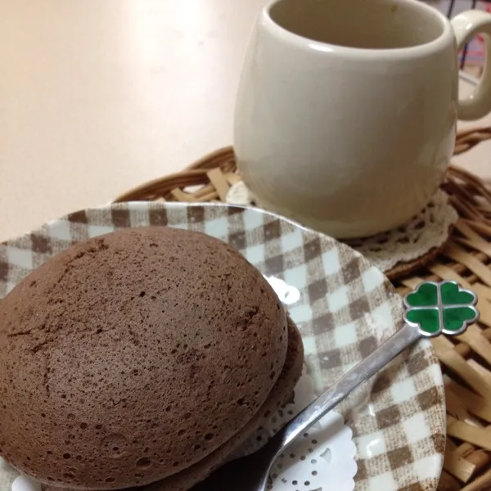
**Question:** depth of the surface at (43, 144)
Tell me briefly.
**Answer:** Estimated at 488 millimeters.

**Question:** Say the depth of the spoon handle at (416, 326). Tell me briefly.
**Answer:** Roughly 316 millimeters from the viewpoint.

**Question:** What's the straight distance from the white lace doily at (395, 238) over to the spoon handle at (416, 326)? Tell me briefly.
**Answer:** About 63 millimeters.

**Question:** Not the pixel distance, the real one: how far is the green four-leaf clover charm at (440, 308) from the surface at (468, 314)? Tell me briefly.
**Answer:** Estimated: 9 millimeters.

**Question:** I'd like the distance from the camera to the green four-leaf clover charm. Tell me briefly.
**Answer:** About 325 millimeters from the camera.

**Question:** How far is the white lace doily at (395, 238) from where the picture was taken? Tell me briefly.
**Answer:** 372 millimeters.

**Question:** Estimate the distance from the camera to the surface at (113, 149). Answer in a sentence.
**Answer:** It's about 489 millimeters away.

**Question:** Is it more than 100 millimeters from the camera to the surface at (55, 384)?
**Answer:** Yes.

